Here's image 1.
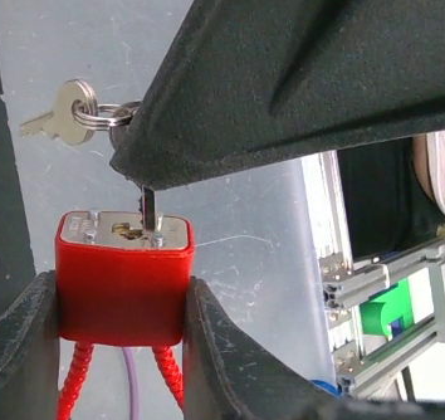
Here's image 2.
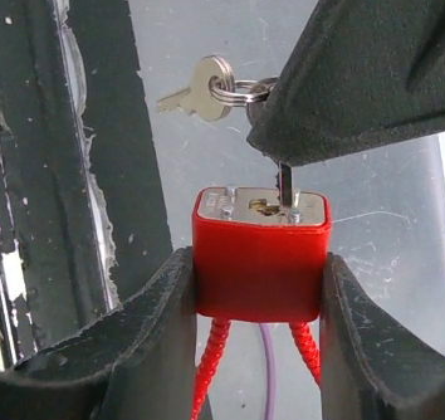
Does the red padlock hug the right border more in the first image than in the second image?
no
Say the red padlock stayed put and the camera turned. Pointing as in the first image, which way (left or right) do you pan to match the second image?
left
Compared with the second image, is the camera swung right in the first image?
yes
